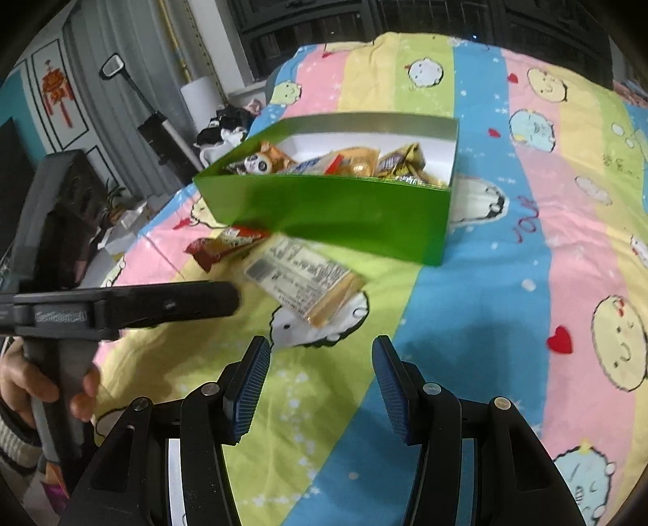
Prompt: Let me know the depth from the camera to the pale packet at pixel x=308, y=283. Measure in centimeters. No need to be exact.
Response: 18

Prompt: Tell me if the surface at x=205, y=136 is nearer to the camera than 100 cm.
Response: yes

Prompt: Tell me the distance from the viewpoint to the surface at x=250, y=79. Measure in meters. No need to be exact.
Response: 0.96

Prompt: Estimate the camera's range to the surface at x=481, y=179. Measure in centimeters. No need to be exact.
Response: 25

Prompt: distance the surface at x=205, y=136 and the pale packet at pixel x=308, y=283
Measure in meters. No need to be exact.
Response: 0.61

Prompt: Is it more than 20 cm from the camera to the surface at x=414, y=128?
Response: yes

